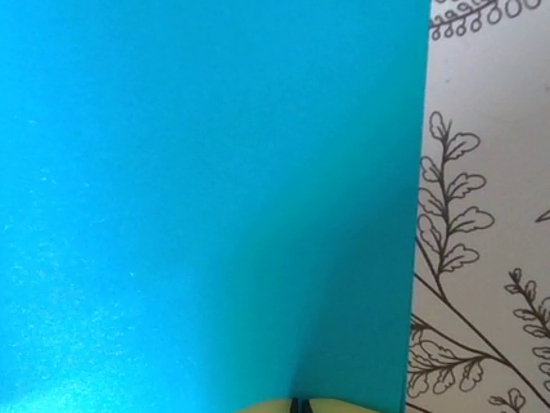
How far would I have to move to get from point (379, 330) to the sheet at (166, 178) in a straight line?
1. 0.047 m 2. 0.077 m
1.
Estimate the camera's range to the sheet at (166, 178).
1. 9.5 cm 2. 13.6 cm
1.
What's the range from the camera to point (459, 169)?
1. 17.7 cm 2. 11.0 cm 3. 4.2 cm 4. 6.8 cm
4.
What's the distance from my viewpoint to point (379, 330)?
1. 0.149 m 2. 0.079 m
2.
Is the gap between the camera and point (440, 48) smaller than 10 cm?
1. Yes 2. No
1.
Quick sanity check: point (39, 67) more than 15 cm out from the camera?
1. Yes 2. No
2.
